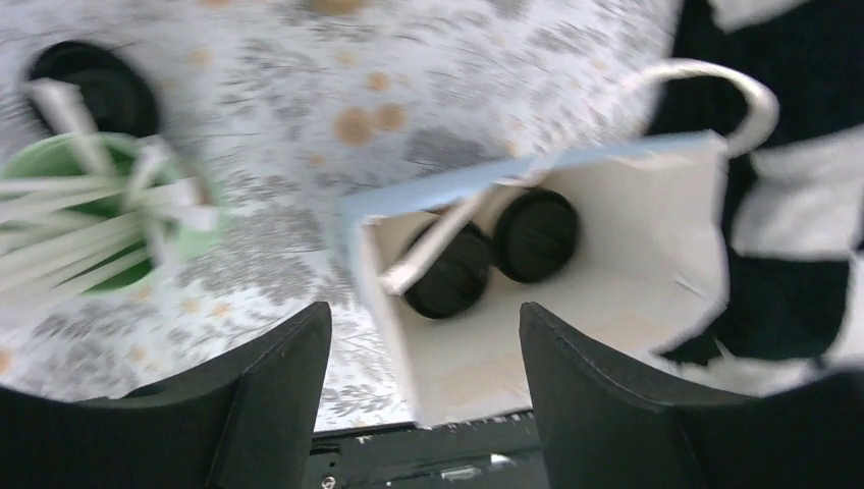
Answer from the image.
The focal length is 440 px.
If image x increased to the left instead, would the x of the mint-green cup minus the x of the black lid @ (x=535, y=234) be negative or positive? Format: JSON
Answer: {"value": "positive"}
Which side of the mint-green cup needs a block so the black lid can't slide sideways into it, left or right, from the camera's view? Format: JSON
Answer: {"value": "right"}
